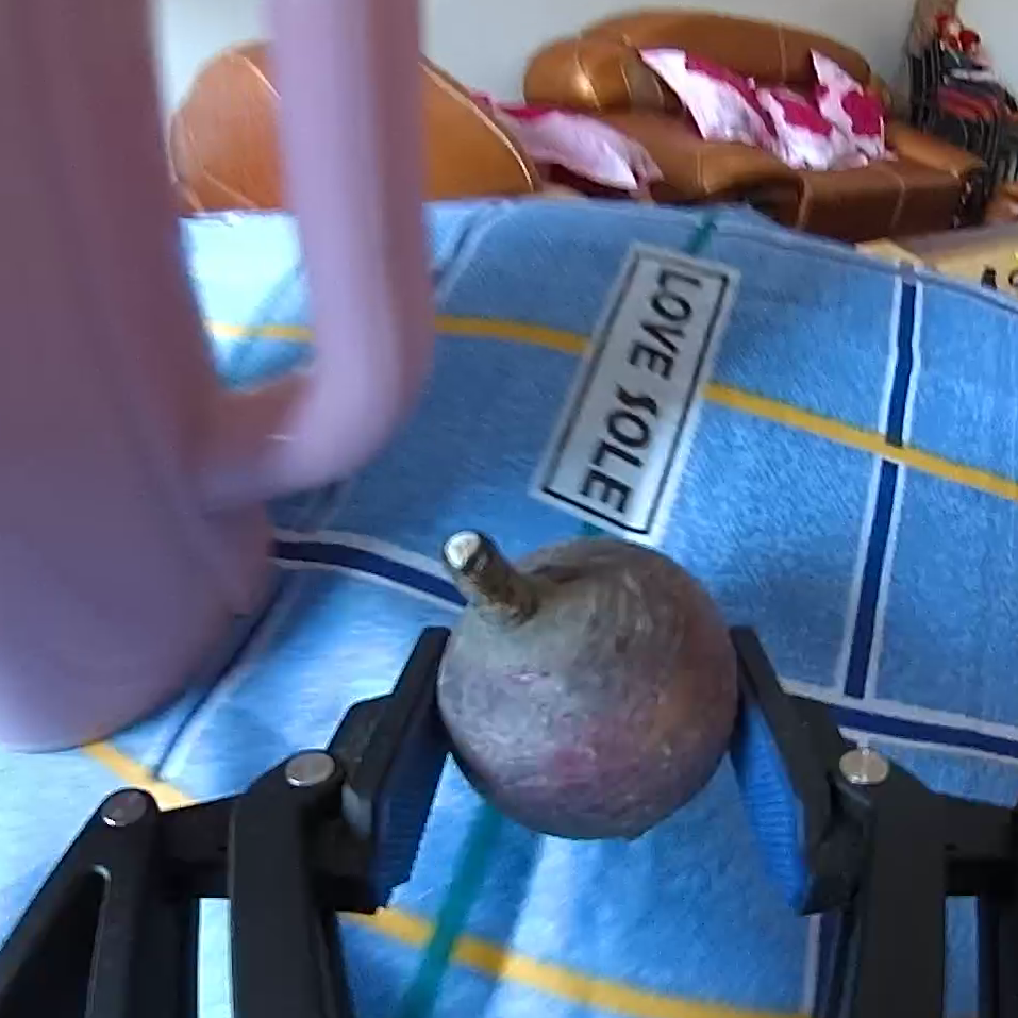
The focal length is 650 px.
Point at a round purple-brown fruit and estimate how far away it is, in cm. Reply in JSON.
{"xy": [596, 710], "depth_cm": 8.2}
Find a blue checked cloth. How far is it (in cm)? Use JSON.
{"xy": [979, 561], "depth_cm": 16.4}
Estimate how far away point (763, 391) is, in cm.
18.6
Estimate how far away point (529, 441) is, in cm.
17.9
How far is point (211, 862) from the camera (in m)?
0.061
